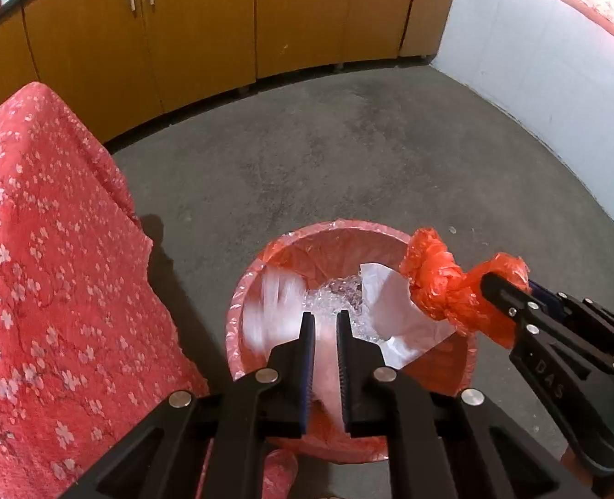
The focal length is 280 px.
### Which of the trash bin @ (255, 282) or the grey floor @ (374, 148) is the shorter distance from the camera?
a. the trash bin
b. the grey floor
a. the trash bin

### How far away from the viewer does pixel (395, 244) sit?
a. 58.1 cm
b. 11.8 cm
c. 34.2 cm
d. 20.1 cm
c. 34.2 cm

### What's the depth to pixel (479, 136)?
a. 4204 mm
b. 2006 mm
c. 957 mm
c. 957 mm

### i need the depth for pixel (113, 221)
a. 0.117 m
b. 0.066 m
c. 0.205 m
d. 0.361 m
d. 0.361 m

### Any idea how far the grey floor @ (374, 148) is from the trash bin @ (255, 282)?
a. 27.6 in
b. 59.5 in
a. 27.6 in

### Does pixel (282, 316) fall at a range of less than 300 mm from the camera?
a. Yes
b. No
b. No

